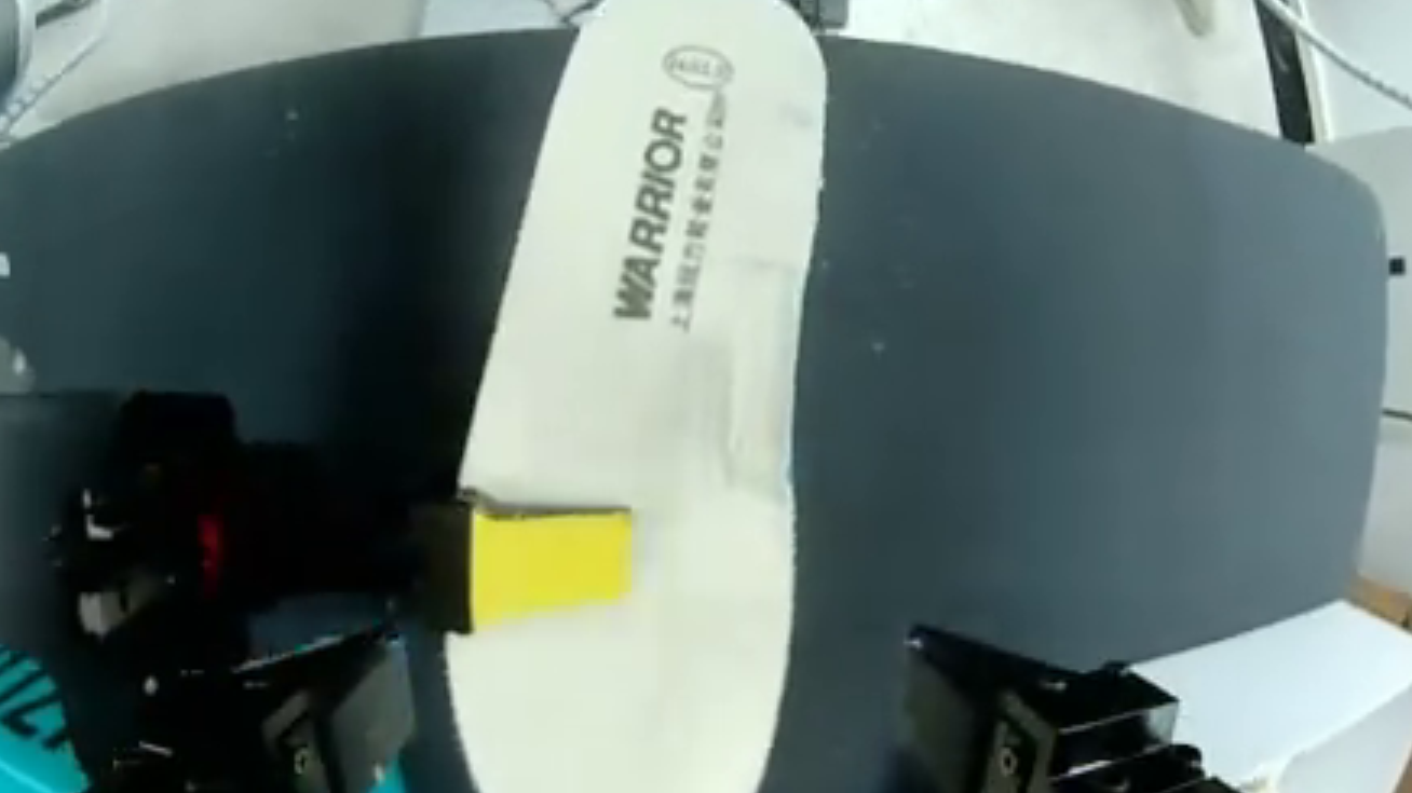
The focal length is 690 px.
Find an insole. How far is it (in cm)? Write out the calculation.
Pixel: (642, 360)
Endpoints: (474, 419), (787, 447)
Size in pixels = sqrt((787 - 474)**2 + (447 - 419)**2) = 314 px
Actual size ~ 7.1 cm
Distance from the camera = focal length * actual size / size in pixels = 690 * 7.1 / 314 = 15.6 cm
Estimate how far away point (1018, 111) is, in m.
0.311
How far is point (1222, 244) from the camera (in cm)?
31.9
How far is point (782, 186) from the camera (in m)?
0.156
